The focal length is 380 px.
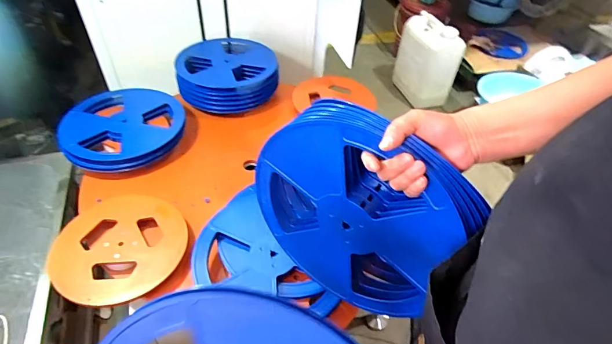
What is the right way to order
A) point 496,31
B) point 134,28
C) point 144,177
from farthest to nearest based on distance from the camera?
1. point 496,31
2. point 134,28
3. point 144,177

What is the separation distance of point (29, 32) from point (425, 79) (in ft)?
5.728

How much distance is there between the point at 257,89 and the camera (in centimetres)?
113.1

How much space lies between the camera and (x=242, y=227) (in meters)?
0.822

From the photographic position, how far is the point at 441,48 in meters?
1.785

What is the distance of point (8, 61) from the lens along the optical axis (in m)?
1.510

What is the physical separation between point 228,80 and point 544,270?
990mm

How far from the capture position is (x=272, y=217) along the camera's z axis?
2.065ft

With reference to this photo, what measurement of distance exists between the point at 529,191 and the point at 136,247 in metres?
0.763

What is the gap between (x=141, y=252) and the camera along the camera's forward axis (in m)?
0.799

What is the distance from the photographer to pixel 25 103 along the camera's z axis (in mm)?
1689

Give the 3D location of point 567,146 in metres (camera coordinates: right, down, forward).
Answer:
(0.179, -0.017, 0.258)

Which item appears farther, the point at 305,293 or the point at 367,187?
the point at 305,293

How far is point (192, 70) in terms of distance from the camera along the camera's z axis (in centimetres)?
117.0

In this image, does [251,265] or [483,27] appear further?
[483,27]

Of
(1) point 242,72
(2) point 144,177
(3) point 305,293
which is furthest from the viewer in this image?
(1) point 242,72

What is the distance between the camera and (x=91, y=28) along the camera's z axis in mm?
1242

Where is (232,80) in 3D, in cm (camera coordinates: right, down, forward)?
(-21.2, -26.4, 109.1)

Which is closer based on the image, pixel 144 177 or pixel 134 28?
pixel 144 177

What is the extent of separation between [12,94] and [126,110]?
0.940m

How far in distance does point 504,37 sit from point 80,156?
6.983ft

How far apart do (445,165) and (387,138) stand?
0.251 feet

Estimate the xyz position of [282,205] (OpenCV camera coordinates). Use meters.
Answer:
(-0.039, 0.057, 0.634)
